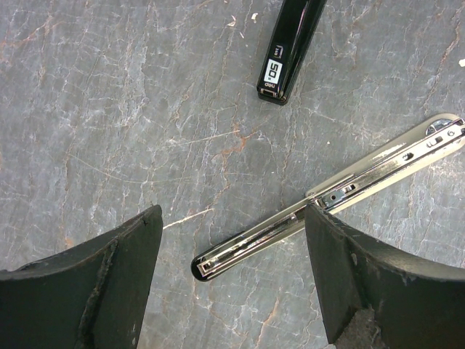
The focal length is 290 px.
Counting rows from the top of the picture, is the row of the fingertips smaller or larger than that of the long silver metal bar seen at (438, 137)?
larger
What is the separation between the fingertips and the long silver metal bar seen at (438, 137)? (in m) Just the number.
0.224
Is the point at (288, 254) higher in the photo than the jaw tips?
no
